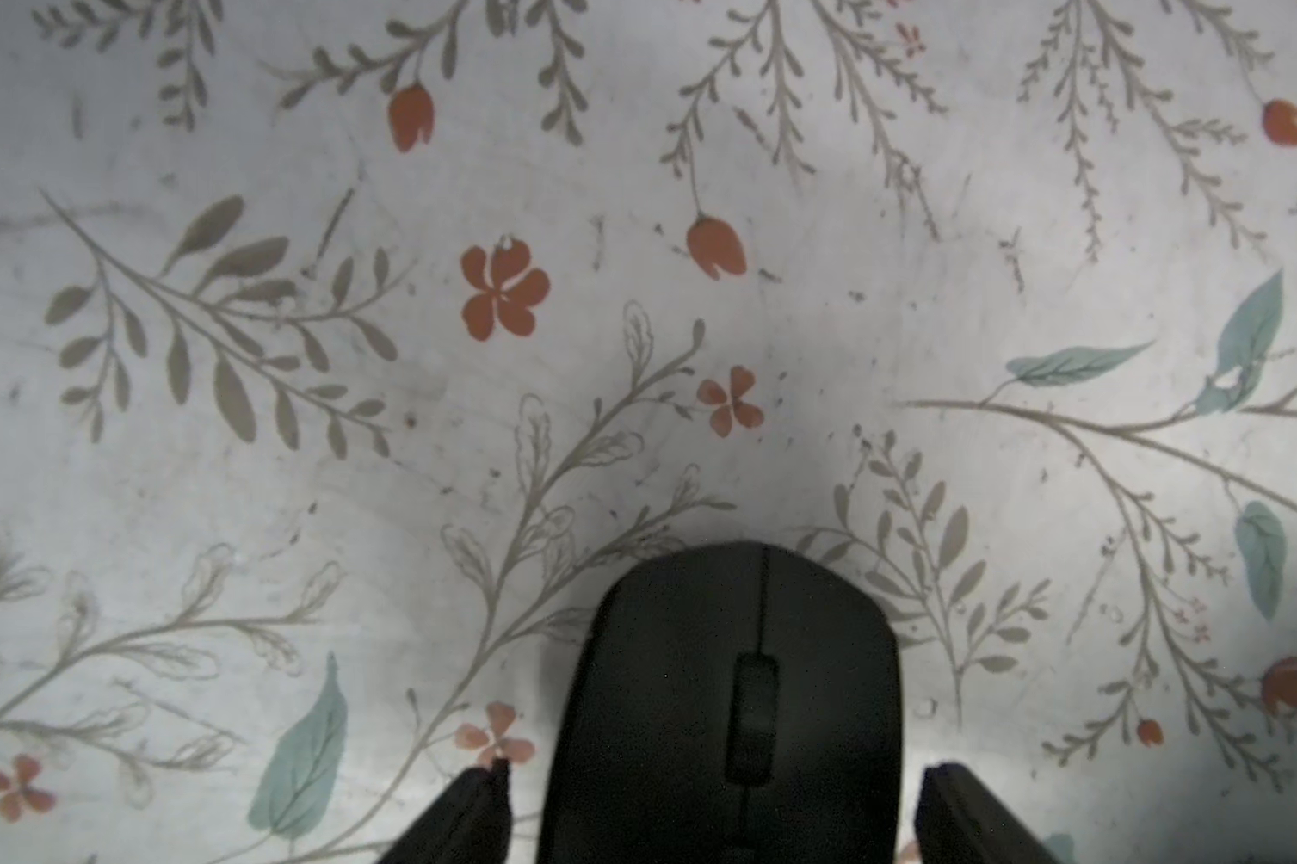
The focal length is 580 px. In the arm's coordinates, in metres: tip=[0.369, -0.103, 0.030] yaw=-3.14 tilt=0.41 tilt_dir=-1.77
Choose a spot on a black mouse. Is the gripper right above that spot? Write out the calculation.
Black mouse: at (722, 756)
Spot straight below the gripper: (706, 794)
Gap right in the picture ≈ 0.002 m
Gap up in the picture ≈ 0.010 m
Picture right, in the arm's axes = (cos(yaw), sin(yaw)) = (cos(-3.14), sin(-3.14)) = (-1.000, -0.002)
Picture up, in the arm's axes = (-sin(yaw), cos(yaw)) = (0.002, -1.000)
Move = gap right × picture right + gap up × picture up = 0.002 × (-1.000, -0.002) + 0.010 × (0.002, -1.000) = (-0.002, -0.010) m
Goal = tip + move = (0.369, -0.103) + (-0.002, -0.010) = (0.367, -0.113) m
Length of the move = √((-0.002)² + (-0.010)²) = 0.010 m
Lined up (within 0.02 m)? 0.010 < 0.02, so yes
